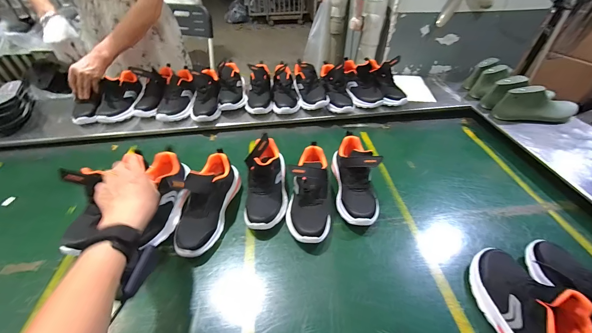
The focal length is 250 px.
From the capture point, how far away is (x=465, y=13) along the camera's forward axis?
89.2cm

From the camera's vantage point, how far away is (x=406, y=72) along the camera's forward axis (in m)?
1.02

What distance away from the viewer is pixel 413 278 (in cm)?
45.9

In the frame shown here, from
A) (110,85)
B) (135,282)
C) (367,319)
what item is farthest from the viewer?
(110,85)

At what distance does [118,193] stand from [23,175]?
0.52 m

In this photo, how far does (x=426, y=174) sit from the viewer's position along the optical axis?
66.0 centimetres

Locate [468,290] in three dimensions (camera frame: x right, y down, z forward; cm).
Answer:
(30.7, 22.2, 44.7)

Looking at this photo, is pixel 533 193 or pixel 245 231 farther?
pixel 533 193

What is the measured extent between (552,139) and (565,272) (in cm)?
47.4

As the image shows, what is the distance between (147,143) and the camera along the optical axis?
74.2 centimetres

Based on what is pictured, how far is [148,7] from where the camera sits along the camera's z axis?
0.76m

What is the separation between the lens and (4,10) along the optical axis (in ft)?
5.80

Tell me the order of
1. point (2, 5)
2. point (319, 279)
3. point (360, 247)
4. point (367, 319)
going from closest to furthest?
point (367, 319) → point (319, 279) → point (360, 247) → point (2, 5)

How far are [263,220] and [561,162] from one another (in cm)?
77.8

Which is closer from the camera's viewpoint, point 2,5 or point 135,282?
point 135,282

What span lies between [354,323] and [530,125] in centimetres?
80.1

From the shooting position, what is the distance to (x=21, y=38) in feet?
5.30

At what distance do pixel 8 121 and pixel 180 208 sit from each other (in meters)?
0.68

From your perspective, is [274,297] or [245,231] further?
[245,231]

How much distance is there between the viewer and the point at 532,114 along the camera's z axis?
0.75 m

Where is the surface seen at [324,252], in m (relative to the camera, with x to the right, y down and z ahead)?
(0.057, 0.172, 0.498)

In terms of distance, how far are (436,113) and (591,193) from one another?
40.5 cm

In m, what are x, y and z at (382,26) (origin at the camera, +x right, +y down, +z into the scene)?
(0.313, -0.507, 0.906)
